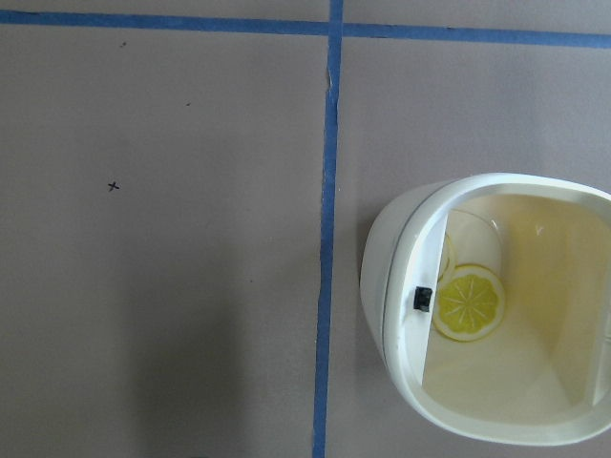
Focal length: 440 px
From the lens, the surface at (165, 59) is about 335 mm away.
Out of the surface at (550, 234) and the white bowl at pixel (391, 286), the one further from the camera is the surface at (550, 234).
From the lens, the surface at (201, 131) is about 339 mm away.
The distance between the lens and the surface at (115, 361) is 351 mm.
From the camera's viewpoint, the farther of the surface at (383, 343) and the lemon at pixel (469, 303) is the lemon at pixel (469, 303).
From the viewpoint of this photo, the surface at (283, 91) is 339 mm away.
The surface at (263, 60) appears at a camera distance of 337 mm.
